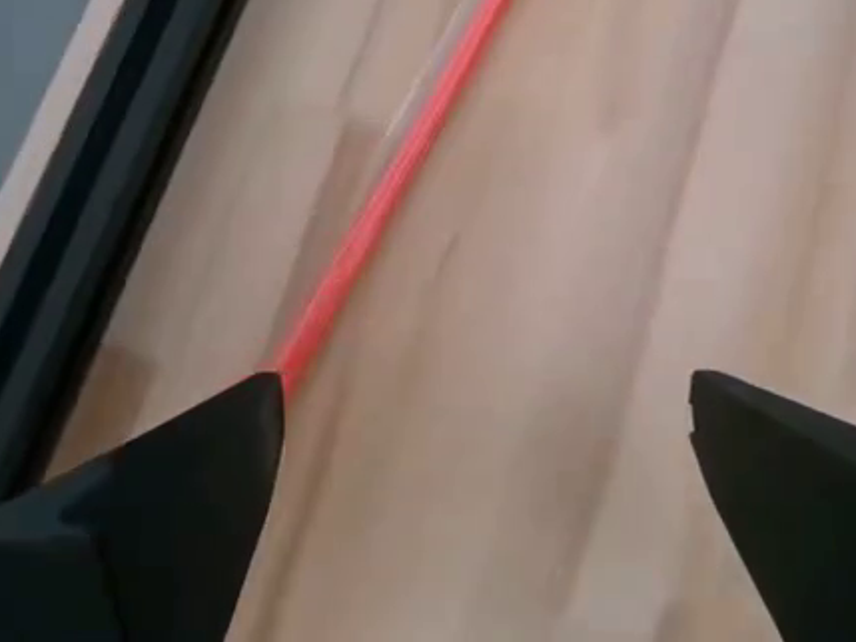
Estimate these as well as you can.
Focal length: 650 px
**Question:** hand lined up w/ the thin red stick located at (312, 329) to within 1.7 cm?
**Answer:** no

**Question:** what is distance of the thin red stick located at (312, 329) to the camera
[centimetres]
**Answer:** 16.0

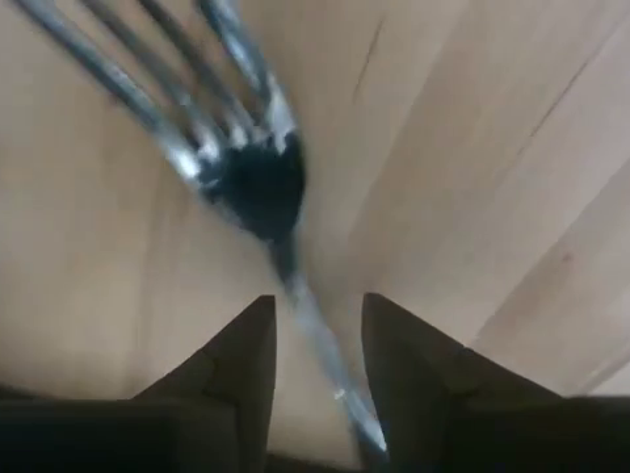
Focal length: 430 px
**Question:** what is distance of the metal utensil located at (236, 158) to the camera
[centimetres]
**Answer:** 9.0

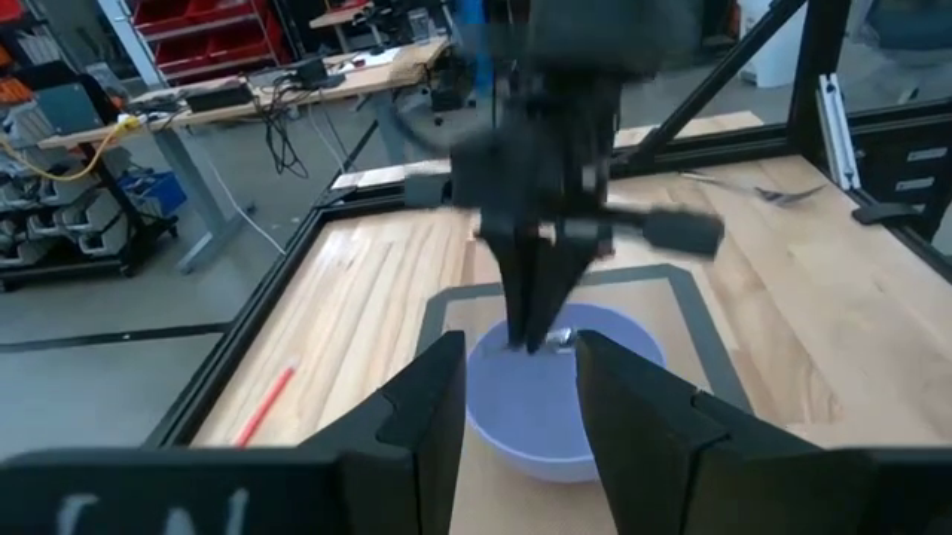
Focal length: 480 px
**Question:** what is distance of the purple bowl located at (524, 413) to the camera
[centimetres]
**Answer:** 39.0

